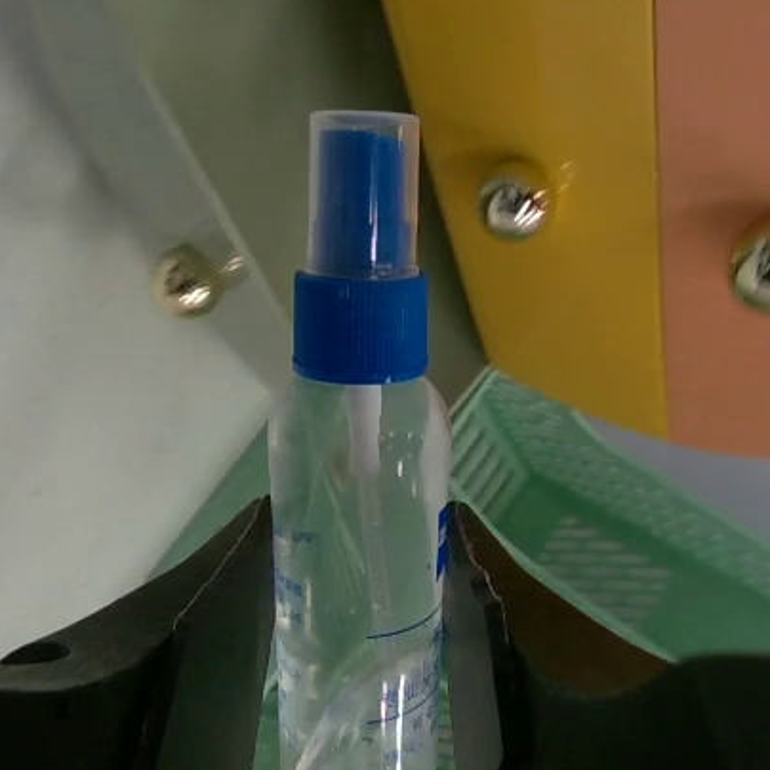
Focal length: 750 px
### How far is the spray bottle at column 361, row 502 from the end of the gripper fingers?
0.024 m.

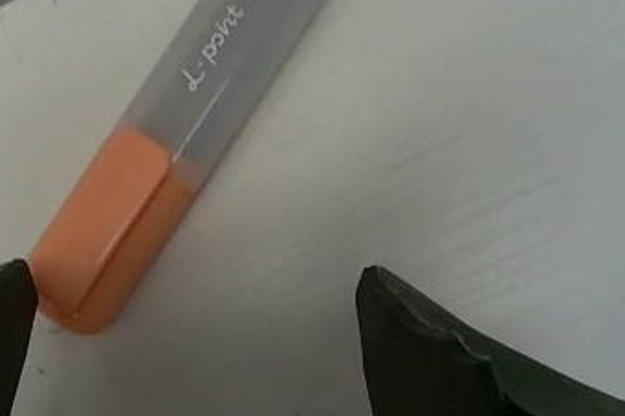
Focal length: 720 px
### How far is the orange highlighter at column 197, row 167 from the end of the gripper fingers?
0.028 m.

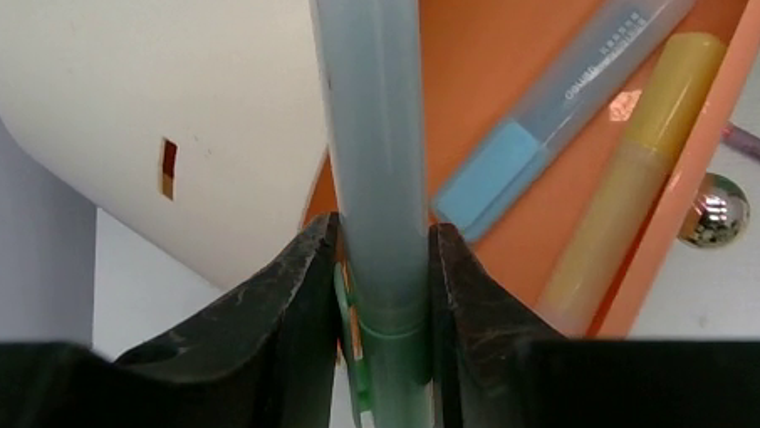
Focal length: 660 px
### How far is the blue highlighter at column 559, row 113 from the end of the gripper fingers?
0.098 m.

